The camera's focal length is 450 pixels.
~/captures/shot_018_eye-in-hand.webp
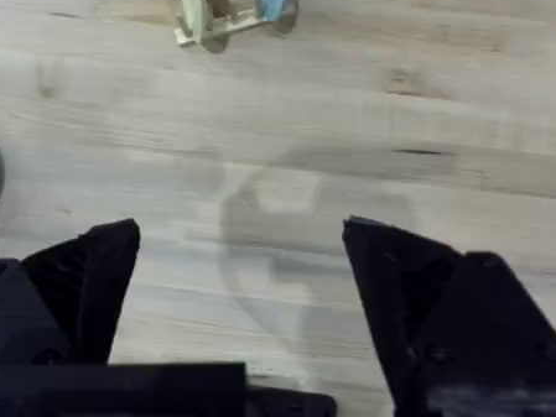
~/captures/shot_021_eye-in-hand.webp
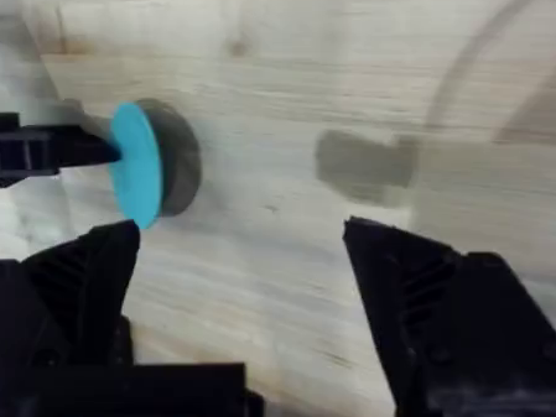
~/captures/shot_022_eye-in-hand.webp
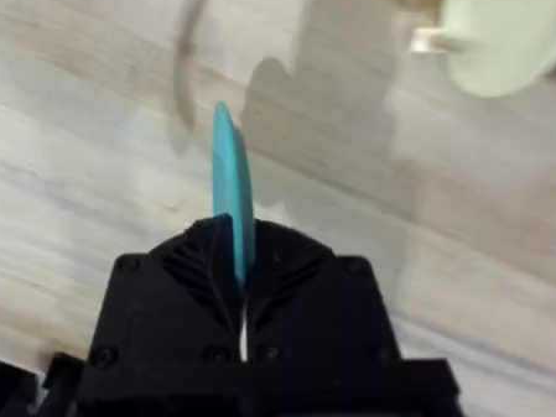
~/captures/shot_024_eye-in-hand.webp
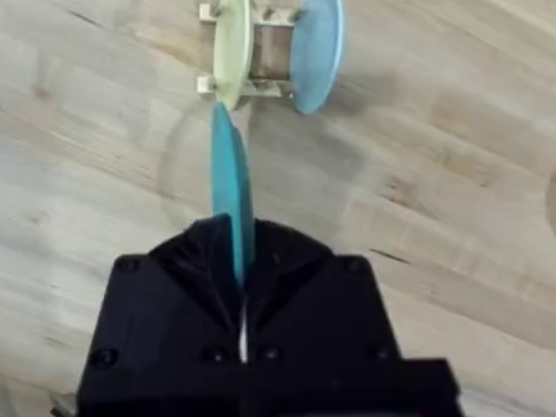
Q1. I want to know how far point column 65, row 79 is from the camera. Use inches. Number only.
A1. 16.9

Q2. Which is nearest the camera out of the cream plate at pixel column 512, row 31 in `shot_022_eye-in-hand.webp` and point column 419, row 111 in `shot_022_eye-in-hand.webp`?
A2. cream plate at pixel column 512, row 31 in `shot_022_eye-in-hand.webp`

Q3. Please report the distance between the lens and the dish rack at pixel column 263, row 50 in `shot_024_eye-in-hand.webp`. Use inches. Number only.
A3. 17.9

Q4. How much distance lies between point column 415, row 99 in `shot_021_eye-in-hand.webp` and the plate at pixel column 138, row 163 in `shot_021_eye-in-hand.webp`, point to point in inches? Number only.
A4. 9.3

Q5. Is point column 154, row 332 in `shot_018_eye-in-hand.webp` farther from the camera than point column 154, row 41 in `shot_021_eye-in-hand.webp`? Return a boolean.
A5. True

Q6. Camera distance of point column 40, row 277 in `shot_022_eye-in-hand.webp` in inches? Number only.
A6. 15.9

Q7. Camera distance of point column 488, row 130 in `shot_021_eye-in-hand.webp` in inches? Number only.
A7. 11.6

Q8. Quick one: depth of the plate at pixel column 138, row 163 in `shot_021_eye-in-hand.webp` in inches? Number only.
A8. 15.6

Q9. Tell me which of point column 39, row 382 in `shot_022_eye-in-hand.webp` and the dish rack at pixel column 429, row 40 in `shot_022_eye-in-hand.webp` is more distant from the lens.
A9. point column 39, row 382 in `shot_022_eye-in-hand.webp`

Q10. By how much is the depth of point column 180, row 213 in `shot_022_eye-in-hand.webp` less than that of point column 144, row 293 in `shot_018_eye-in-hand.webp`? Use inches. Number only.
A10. 4.5

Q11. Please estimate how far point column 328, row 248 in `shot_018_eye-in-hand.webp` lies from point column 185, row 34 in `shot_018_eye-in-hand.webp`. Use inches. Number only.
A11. 10.8

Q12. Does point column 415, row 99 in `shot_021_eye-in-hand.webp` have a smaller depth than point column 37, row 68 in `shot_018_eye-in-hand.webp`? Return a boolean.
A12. True

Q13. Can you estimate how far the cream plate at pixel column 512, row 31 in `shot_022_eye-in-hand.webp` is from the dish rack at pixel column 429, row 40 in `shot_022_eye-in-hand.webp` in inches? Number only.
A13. 2.6

